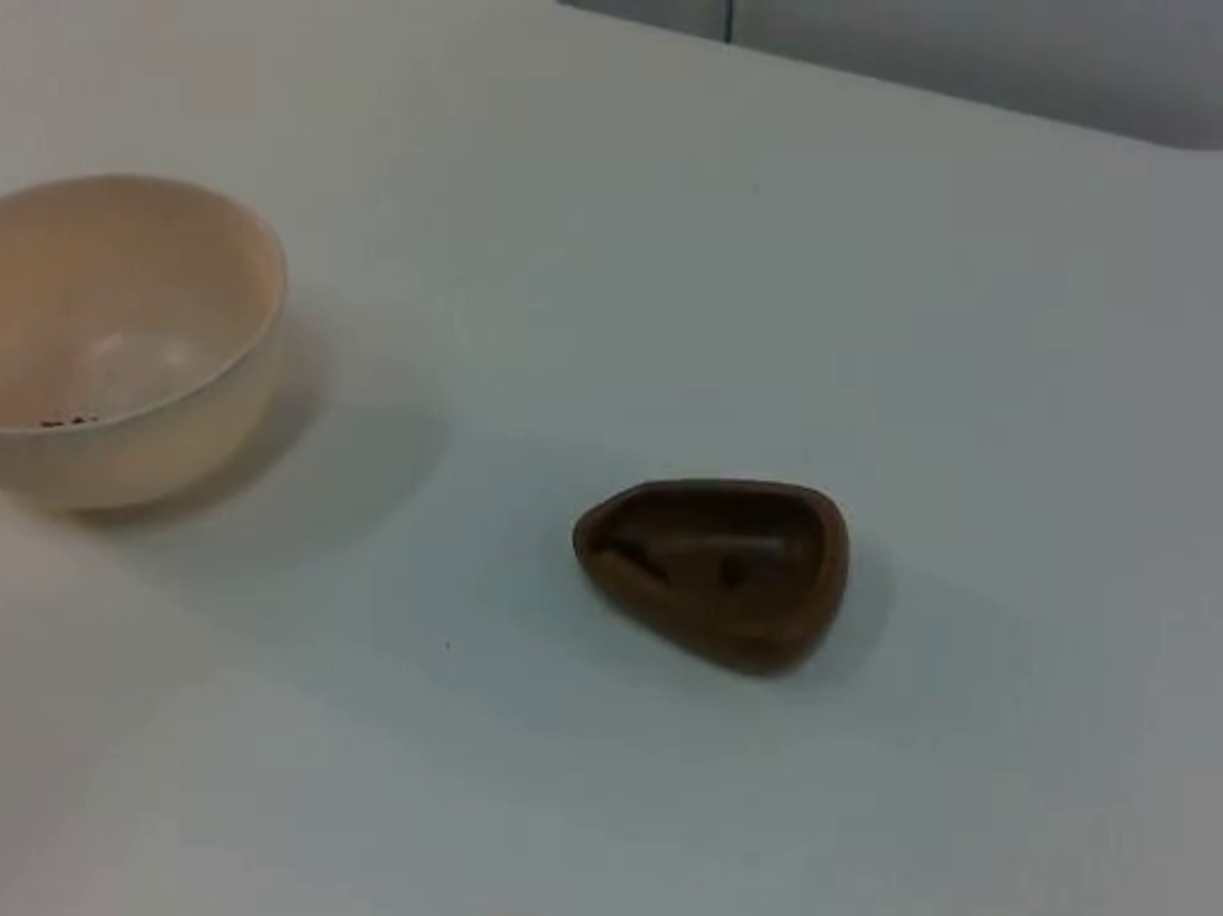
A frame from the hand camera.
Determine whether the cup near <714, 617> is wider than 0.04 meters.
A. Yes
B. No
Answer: A
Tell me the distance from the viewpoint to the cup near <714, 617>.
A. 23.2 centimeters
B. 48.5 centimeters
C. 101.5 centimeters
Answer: B
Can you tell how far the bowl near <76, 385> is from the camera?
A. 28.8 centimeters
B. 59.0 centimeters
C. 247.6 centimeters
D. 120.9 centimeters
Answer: B
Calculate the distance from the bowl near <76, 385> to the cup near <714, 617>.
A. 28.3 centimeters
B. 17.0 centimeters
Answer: A
